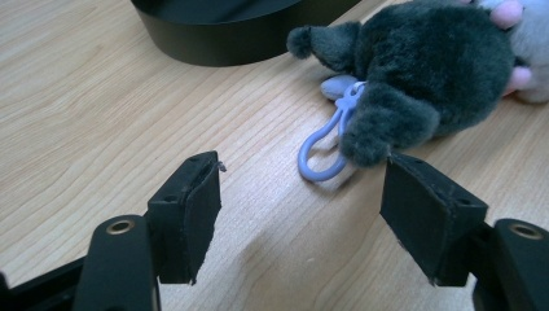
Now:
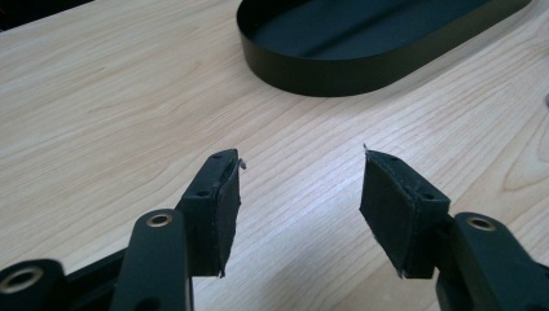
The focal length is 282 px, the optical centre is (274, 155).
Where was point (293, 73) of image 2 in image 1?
[197, 43]
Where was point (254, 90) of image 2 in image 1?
[162, 68]
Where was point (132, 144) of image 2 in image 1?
[26, 149]
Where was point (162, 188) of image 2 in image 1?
[64, 192]
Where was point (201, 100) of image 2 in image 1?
[104, 88]
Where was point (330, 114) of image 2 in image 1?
[244, 82]
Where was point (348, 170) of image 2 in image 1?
[266, 137]
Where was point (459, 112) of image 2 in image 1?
hidden
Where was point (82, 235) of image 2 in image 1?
out of view
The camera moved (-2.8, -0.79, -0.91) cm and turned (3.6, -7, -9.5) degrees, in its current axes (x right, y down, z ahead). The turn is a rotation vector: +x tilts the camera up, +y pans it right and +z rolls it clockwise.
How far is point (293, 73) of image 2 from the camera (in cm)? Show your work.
Same point in image 1: (197, 43)
Lens distortion: small
Corrected for the turn = (197, 43) rotated by (-3.6, 7, 9.5) degrees = (251, 57)
Disparity in x = 251 - 293 = -42 px
Pixels from centre = 251 - 274 = -23 px
Depth = (focal length · move right - pixels from centre · move ahead) / disparity = (282 · (-2.8) - (-23) · (-0.91)) / (-42) = (-789.6 - 20.93) / (-42) = -810.53 / (-42) = 19.3 cm
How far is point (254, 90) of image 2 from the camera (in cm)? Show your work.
Same point in image 1: (162, 68)
Lens distortion: small
Corrected for the turn = (162, 68) rotated by (-3.6, 7, 9.5) degrees = (215, 76)
Disparity in x = 215 - 254 = -39 px
Pixels from centre = 215 - 274 = -59 px
Depth = (focal length · move right - pixels from centre · move ahead) / disparity = (282 · (-2.8) - (-59) · (-0.91)) / (-39) = (-789.6 - 53.69) / (-39) = -843.29 / (-39) = 21.6 cm
